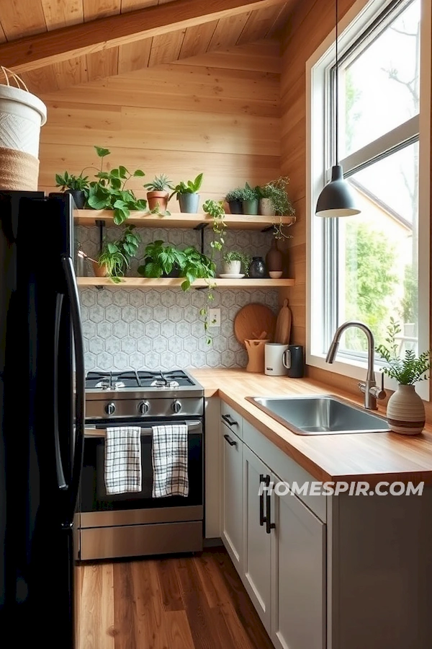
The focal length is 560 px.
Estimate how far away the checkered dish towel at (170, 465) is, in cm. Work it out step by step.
Edges: (170, 424), (170, 496)
Real size ~ 34.8 cm
Size in the image = 496 - 424 = 72 px
Distance = focal length * real size / size in the image = 560 * 34.8 / 72 = 270.7 cm
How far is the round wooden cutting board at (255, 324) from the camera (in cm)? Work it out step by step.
Edges: (233, 323), (276, 323)
Real size ~ 27.0 cm
Size in the image = 276 - 233 = 43 px
Distance = focal length * real size / size in the image = 560 * 27.0 / 43 = 351.6 cm
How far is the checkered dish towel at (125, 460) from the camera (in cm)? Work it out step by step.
Edges: (123, 426), (122, 493)
Real size ~ 31.8 cm
Size in the image = sqrt((123 - 122)**2 + (493 - 426)**2) = 67 px
Distance = focal length * real size / size in the image = 560 * 31.8 / 67 = 265.8 cm
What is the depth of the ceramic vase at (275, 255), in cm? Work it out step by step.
Edges: (274, 238), (274, 271)
Real size ~ 19.9 cm
Size in the image = 271 - 238 = 33 px
Distance = focal length * real size / size in the image = 560 * 19.9 / 33 = 337.7 cm
